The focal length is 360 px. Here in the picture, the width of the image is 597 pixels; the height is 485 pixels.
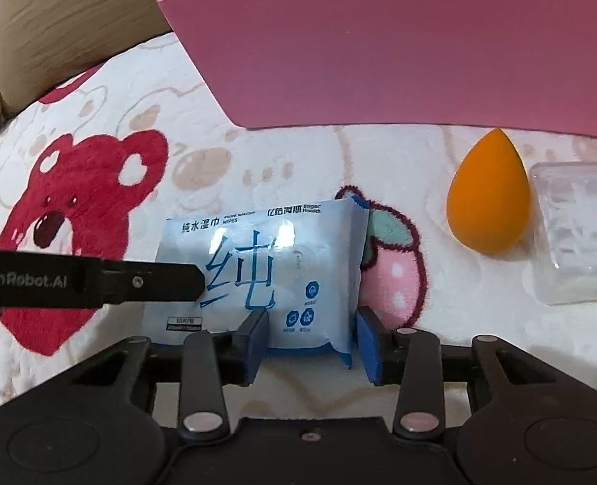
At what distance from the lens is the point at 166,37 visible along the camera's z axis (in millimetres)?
339

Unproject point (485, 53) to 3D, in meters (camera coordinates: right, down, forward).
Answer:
(0.078, -0.079, 0.126)

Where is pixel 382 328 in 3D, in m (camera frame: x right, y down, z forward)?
(0.024, 0.025, 0.102)

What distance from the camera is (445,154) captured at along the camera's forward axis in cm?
16.5

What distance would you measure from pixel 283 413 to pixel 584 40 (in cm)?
19.3

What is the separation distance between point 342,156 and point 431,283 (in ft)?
0.267

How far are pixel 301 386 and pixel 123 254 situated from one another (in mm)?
134

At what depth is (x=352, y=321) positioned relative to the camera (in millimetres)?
125

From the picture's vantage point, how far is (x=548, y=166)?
0.122m

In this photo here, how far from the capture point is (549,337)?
0.110 meters

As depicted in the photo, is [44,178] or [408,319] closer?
[408,319]

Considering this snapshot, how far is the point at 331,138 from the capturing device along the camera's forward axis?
0.632 feet

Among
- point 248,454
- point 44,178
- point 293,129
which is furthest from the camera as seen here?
point 44,178

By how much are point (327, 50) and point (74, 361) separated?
0.208 meters

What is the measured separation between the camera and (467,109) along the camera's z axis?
0.158 m

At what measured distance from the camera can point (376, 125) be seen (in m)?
0.187

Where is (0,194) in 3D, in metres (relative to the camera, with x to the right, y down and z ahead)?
(-0.349, -0.052, 0.321)

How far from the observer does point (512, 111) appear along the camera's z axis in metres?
0.148

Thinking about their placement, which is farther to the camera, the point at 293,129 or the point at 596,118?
the point at 293,129

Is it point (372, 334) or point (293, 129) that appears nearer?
point (372, 334)

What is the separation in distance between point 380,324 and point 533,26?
0.129 metres

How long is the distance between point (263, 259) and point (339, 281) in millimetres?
31

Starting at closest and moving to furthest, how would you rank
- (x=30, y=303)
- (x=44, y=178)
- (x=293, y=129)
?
1. (x=30, y=303)
2. (x=293, y=129)
3. (x=44, y=178)
